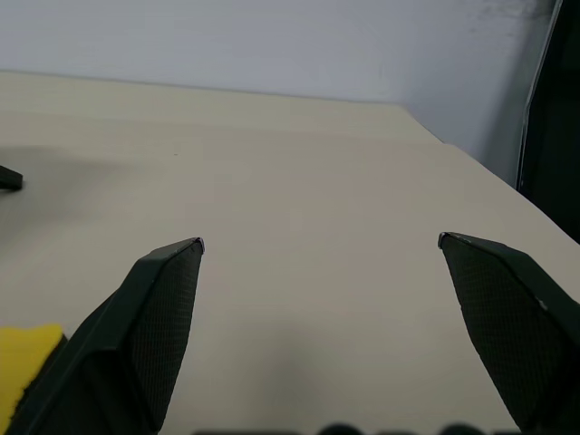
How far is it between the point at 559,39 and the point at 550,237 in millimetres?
528

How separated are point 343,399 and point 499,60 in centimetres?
70.4

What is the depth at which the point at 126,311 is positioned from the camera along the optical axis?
6.4 centimetres

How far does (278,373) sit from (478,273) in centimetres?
10.8

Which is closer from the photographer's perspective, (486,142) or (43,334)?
(43,334)

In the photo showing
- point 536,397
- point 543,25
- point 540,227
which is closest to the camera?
point 536,397

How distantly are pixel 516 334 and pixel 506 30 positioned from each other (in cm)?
72.4

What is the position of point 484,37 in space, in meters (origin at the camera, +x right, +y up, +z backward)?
(0.346, 0.312, -0.613)

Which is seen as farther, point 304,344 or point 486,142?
point 486,142

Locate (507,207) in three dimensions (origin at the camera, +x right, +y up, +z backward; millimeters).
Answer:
(217, 10, -346)

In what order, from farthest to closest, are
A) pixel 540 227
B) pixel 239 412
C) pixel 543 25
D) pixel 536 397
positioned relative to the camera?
1. pixel 543 25
2. pixel 540 227
3. pixel 239 412
4. pixel 536 397

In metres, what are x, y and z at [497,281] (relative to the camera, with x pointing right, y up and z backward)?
(0.046, -0.014, -0.077)

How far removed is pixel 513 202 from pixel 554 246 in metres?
0.076

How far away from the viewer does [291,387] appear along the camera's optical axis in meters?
0.157

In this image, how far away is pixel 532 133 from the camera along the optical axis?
0.699 meters

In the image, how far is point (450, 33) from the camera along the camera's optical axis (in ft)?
1.979

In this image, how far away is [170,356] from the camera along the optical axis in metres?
0.078

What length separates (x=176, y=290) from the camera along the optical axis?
0.268 ft

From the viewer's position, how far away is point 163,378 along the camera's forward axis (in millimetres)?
74

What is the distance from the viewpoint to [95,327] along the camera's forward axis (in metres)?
0.062

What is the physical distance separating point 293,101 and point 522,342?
1.929 feet

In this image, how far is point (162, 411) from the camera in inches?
2.89
